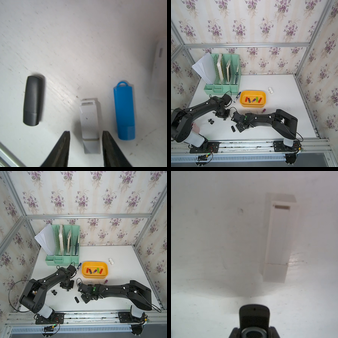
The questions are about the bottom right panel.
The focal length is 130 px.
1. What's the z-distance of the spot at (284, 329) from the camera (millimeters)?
130 mm
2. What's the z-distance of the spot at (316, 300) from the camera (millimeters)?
113 mm
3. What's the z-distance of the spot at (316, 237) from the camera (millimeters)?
90 mm
